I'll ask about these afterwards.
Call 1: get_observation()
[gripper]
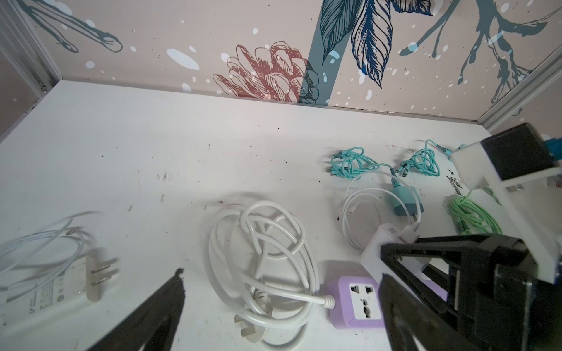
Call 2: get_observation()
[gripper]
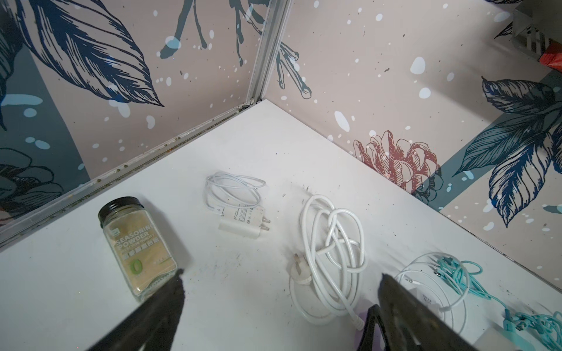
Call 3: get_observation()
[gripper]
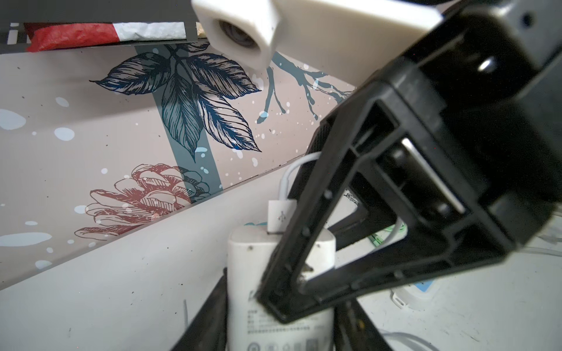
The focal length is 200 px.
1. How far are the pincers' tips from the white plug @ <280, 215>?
around 1.3 inches
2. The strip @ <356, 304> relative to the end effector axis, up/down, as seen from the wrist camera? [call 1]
5.5 inches down
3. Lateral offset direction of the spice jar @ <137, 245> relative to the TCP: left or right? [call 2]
left
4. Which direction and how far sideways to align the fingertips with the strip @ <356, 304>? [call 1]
3.5 inches to the right
